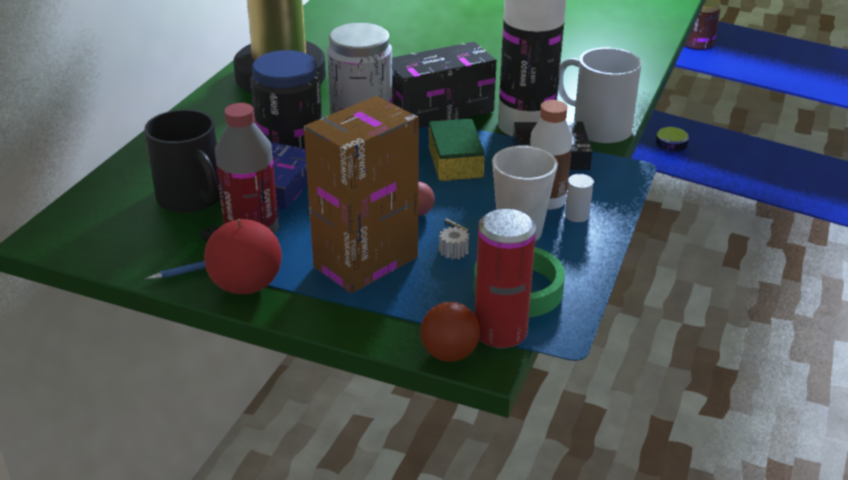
Q1. Estimate how far from the lens the jar @ (358, 65) is. In m, please. Use a full sentence.
A1. The range from the camera to the jar @ (358, 65) is 1.28 m.

Q2. If I'm looking through this camera, how far away is the sponge @ (456, 149), in m? Use a full sentence.
A2. The depth of the sponge @ (456, 149) is 1.26 m.

Q3. Can you tell if the surface at (529, 12) is closer to the camera than the surface at (534, 315)? Write 1 for yes and 0 for no.
A3. 0

Q4. Say how much deeper the surface at (532, 30) sits than the can @ (504, 277). In m, please. Use a full sentence.
A4. The depth gap between the can @ (504, 277) and the farther surface at (532, 30) is 0.30 m.

